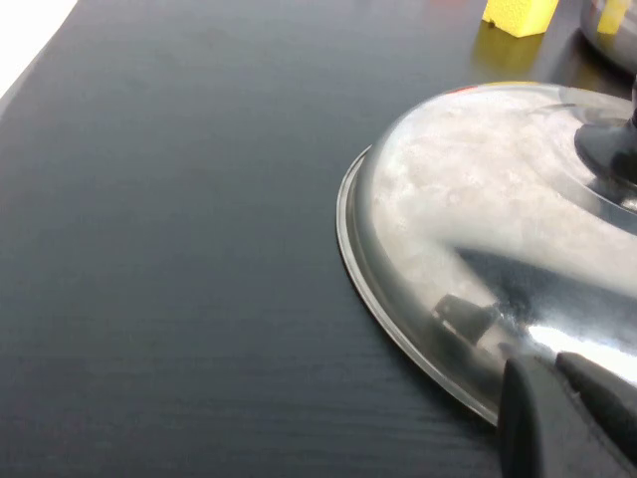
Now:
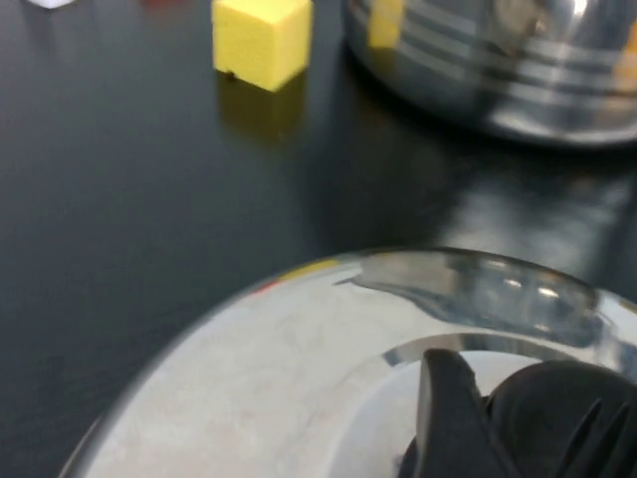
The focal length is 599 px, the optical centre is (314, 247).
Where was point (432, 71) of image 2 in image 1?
out of view
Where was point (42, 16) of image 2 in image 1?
out of view
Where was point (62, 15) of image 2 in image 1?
out of view
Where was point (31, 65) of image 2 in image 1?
out of view
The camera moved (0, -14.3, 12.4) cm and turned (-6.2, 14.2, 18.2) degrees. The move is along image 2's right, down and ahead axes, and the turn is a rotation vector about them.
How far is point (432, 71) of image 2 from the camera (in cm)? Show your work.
In image 1: out of view, so can't triangulate
Estimated depth ~ 30.2 cm
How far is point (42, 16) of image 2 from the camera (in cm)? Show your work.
In image 1: out of view, so can't triangulate
Estimated depth ~ 37.5 cm
